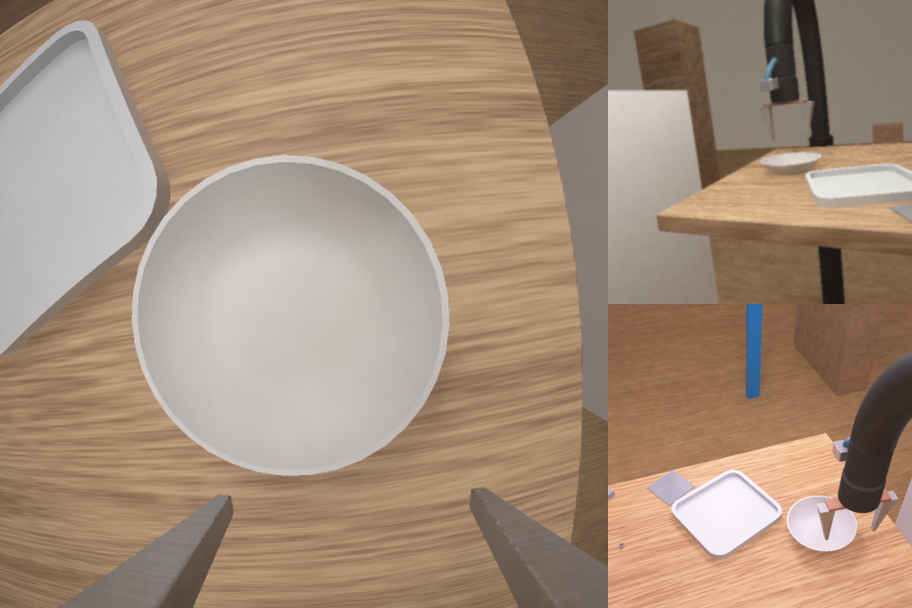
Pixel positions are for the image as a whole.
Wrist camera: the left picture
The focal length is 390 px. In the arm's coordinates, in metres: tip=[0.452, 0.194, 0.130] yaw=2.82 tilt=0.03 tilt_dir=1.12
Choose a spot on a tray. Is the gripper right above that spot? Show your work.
Tray: pixel (47, 189)
Spot straight below the gripper: (350, 463)
Offset right in the picture ≈ -0.179 m
Offset up in the picture ≈ 0.144 m
Picture right, in the arm's axes = (cos(yaw), sin(yaw)) = (cos(2.82), sin(2.82)) = (-0.949, 0.316)
Picture up, in the arm's axes = (-sin(yaw), cos(yaw)) = (-0.316, -0.949)
Move = offset right × picture right + offset up × picture up = -0.179 × (-0.949, 0.316) + 0.144 × (-0.316, -0.949) = (0.124, -0.193) m
New position = tip + move = (0.452, 0.194) + (0.124, -0.193) = (0.576, 0.001) m
Distance to move = √(0.124² + (-0.193)²) = 0.229 m
Lined up (within 0.02 m)? 0.229 ≥ 0.02, so no
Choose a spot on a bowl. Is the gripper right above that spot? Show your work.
Bowl: pixel (290, 315)
Spot straight below the gripper: (350, 463)
Offset right in the picture ≈ -0.027 m
Offset up in the picture ≈ 0.063 m
Picture right, in the arm's axes = (cos(yaw), sin(yaw)) = (cos(2.82), sin(2.82)) = (-0.949, 0.316)
Picture up, in the arm's axes = (-sin(yaw), cos(yaw)) = (-0.316, -0.949)
Move = offset right × picture right + offset up × picture up = -0.027 × (-0.949, 0.316) + 0.063 × (-0.316, -0.949) = (0.006, -0.068) m
New position = tip + move = (0.452, 0.194) + (0.006, -0.068) = (0.458, 0.126) m
Distance to move = √(0.006² + (-0.068)²) = 0.068 m
Lined up (within 0.02 m)? 0.068 ≥ 0.02, so no
